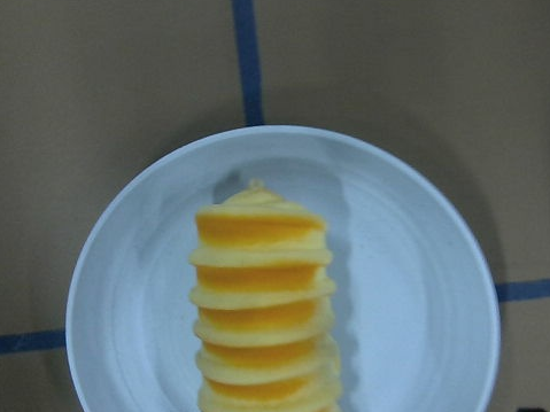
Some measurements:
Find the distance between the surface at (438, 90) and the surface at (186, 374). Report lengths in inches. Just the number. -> 7.5
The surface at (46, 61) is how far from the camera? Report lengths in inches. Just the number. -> 10.4
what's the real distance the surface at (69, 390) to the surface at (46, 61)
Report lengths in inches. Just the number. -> 6.7
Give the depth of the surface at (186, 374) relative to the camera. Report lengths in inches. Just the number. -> 10.9
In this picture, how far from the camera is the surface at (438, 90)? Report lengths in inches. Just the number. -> 9.6
